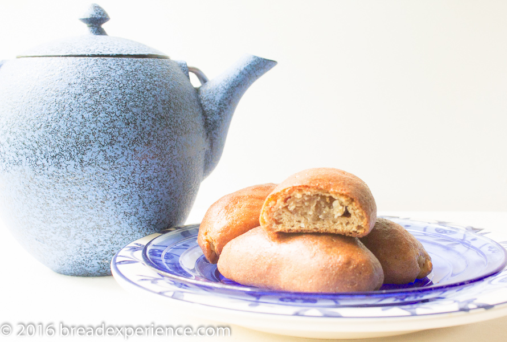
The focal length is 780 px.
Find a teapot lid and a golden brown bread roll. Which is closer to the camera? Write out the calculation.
Teapot lid: pixel (94, 42), depth ≈ 51.2 cm
Golden brown bread roll: pixel (301, 262), depth ≈ 41.8 cm
Compare the depths: 41.8 < 51.2
Answer: golden brown bread roll
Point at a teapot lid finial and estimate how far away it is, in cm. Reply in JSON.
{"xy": [95, 19], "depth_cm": 53.1}
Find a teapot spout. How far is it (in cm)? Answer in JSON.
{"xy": [227, 101], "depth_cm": 55.0}
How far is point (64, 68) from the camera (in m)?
0.494
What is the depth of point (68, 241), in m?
0.507
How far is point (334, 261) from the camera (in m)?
0.411
